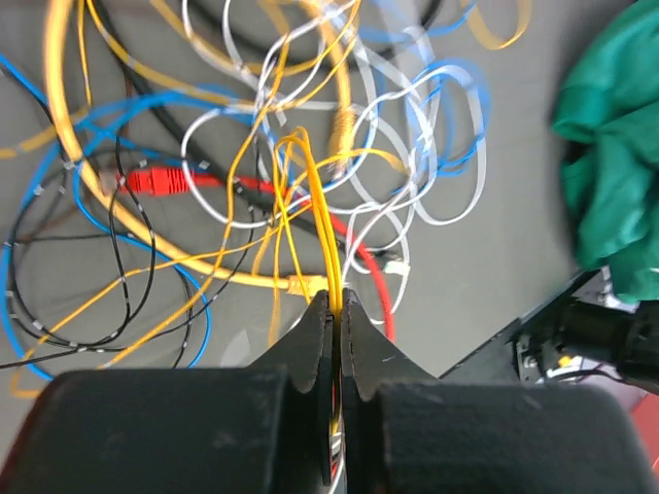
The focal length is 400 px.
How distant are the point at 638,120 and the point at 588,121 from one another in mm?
41

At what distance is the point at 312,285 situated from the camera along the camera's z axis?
0.259m

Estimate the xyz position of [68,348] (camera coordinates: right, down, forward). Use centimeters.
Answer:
(-12.8, 4.9, 19.2)

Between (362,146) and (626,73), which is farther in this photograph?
(626,73)

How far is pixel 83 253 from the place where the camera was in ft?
0.625

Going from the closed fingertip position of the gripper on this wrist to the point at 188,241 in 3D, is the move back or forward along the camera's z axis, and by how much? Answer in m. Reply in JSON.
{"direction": "forward", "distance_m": 0.068}

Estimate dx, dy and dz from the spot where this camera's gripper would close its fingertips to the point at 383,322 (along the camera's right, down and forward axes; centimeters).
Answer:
(3.6, 3.8, 15.9)

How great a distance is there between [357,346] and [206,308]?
0.509 ft

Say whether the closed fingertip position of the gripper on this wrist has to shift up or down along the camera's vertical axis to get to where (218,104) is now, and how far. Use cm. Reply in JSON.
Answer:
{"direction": "up", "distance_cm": 9.6}

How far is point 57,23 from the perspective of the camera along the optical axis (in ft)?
0.529

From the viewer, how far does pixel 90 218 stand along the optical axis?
0.188 metres

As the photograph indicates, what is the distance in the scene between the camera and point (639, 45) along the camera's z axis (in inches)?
14.63

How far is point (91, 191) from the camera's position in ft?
0.616

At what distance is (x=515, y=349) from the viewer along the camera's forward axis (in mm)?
416

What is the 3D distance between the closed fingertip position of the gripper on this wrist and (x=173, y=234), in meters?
0.110

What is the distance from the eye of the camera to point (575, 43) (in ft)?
1.380

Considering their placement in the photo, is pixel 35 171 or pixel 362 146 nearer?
pixel 35 171

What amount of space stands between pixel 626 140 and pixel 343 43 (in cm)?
30.1

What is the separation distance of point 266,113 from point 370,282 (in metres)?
0.138

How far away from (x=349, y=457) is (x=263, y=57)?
0.220 metres

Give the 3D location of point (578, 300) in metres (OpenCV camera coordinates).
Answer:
(0.286, 0.062, 0.468)

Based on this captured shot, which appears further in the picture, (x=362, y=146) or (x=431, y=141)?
(x=431, y=141)

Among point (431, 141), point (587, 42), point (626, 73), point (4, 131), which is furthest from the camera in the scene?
point (587, 42)

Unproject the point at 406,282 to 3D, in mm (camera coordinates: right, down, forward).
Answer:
(56, 27, 313)

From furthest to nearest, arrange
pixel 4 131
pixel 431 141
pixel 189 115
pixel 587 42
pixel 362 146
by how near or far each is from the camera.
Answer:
pixel 587 42 > pixel 431 141 > pixel 362 146 > pixel 189 115 > pixel 4 131

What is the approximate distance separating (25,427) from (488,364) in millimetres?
421

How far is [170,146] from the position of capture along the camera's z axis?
204mm
